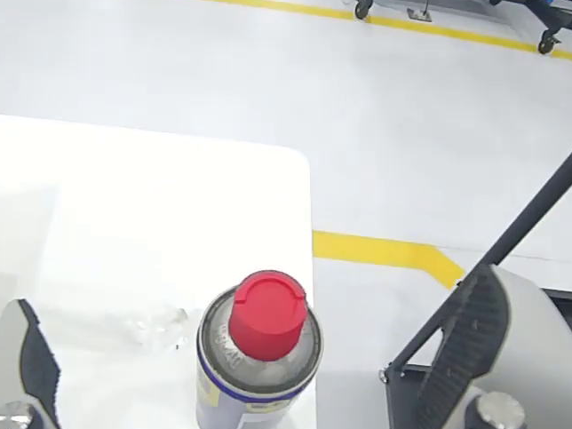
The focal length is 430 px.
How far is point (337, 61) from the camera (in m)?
1.86
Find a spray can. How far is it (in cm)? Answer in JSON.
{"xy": [261, 337], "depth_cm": 18.6}
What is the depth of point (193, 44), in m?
1.86
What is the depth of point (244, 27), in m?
1.97
